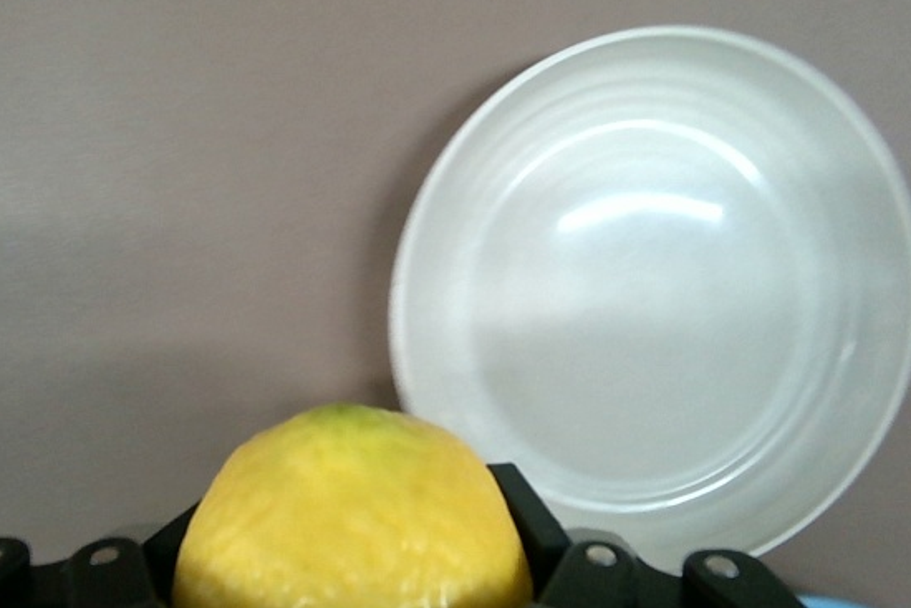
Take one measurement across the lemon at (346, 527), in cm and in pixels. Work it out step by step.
Actual span ≈ 5.6 cm
Edge pixels: (189, 527), (514, 527)
Apparent span = 514 − 189 = 325 px
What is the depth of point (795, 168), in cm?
24.3
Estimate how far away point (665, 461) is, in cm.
25.1
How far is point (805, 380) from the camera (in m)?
0.253
